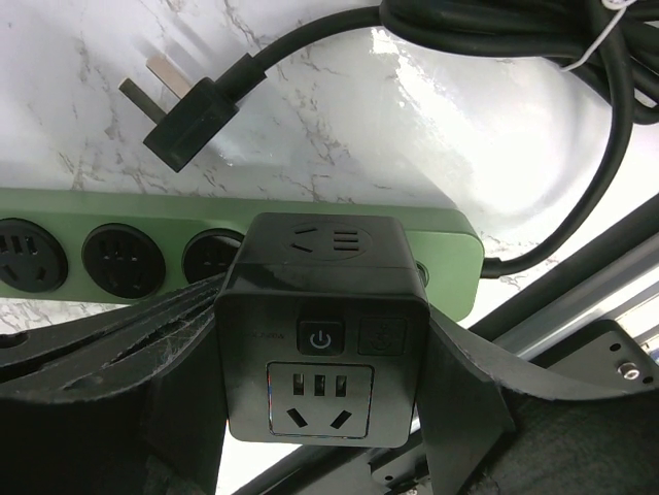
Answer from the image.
Prompt: Camera-wise, the spot at pixel (173, 162) or the spot at pixel (129, 281), which is closer?
Response: spot at pixel (173, 162)

Prompt: Would the spot at pixel (280, 27) be more than 9cm from the camera in this shot?
Response: Yes.

Prompt: Depth to the spot at pixel (207, 93), please. Give it in cm.
Response: 14.6

Prompt: Does the gap between the lens and the spot at pixel (454, 263) exceed 40cm?
Response: No.

Prompt: When you look at this photo, can you tell me which of the two, the spot at pixel (521, 378) or the spot at pixel (402, 290), is positioned farther away from the camera that took it?
Response: spot at pixel (402, 290)

Prompt: Please compute the straight-line distance between the spot at pixel (280, 27) and the spot at pixel (454, 263). Give it in cm.
Response: 12.1

